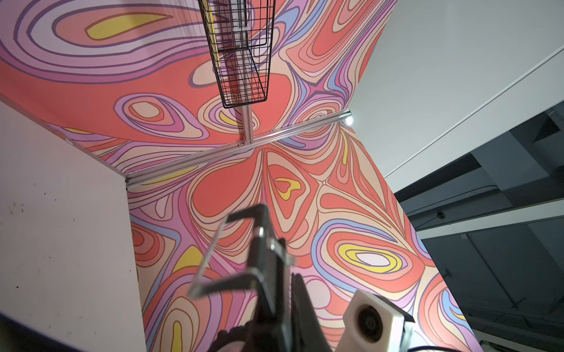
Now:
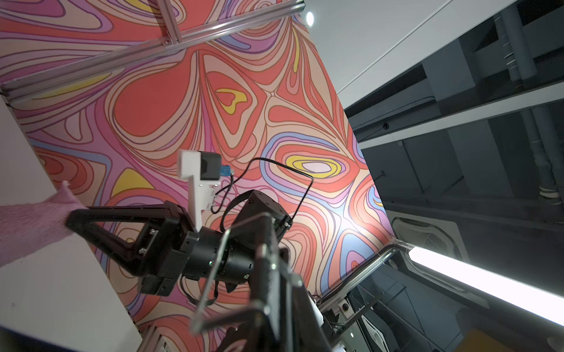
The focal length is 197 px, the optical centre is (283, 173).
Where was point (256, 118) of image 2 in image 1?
[308, 204]
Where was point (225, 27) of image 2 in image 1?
[286, 132]
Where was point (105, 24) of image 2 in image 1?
[205, 134]
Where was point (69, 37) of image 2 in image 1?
[179, 143]
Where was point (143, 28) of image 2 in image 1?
[228, 135]
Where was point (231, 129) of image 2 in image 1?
[285, 214]
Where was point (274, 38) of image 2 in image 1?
[325, 138]
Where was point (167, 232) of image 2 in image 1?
moved
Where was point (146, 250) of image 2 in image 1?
moved
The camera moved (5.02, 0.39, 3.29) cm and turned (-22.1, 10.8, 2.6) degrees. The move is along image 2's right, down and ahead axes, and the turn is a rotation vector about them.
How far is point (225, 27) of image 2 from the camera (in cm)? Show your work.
Match in image 1: (286, 132)
Lens distortion: small, but non-square pixels can throw off triangulation
Depth ~ 68.8 cm
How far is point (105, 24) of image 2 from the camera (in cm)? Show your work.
Match in image 1: (205, 134)
Lens distortion: small, but non-square pixels can throw off triangulation
Depth ~ 50.8 cm
